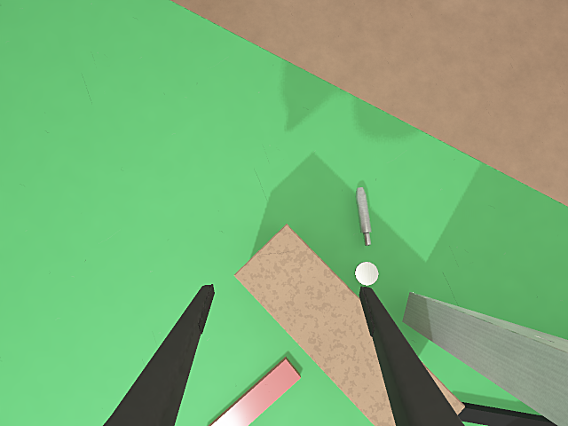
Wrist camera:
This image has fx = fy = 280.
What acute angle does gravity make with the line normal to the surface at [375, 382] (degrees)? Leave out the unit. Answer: 0
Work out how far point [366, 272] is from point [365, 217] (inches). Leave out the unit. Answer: 1.8
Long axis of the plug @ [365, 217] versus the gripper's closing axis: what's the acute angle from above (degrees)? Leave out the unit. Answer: 83
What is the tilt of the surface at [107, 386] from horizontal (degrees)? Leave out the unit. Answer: 0
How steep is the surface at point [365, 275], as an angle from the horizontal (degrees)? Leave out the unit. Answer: 0
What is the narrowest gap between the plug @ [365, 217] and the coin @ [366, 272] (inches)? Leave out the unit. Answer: 0.5
